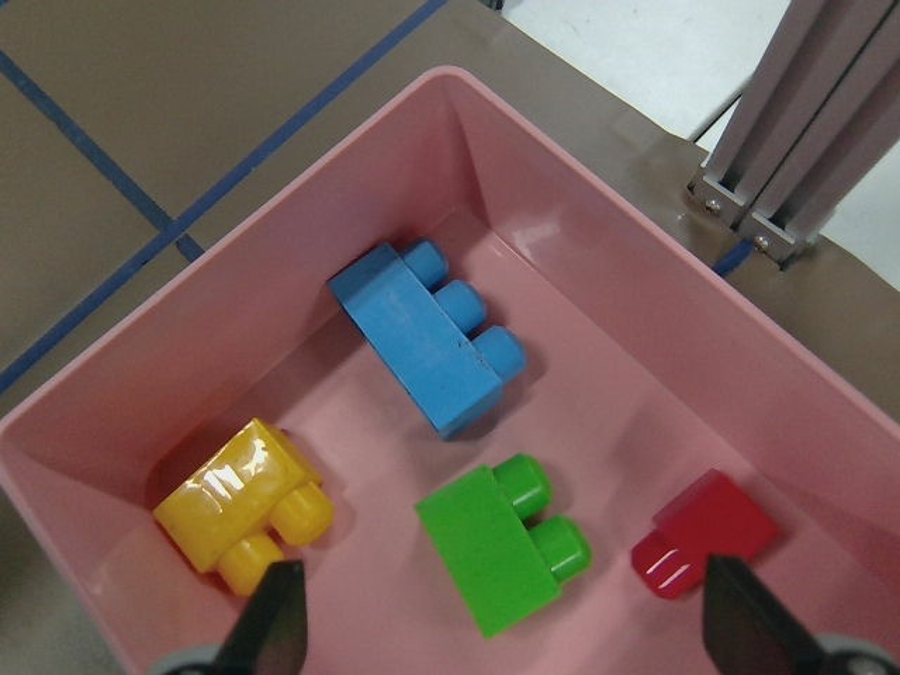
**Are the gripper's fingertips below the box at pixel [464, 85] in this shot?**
yes

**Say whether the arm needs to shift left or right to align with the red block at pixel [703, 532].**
right

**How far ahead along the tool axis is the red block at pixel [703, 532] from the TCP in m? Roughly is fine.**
0.13 m

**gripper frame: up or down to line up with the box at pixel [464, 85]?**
up

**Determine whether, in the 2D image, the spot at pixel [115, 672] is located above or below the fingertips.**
below

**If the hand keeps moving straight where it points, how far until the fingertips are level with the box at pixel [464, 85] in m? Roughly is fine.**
0.14 m

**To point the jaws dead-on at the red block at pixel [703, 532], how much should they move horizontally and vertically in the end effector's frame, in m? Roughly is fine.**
right by 0.10 m, down by 0.04 m

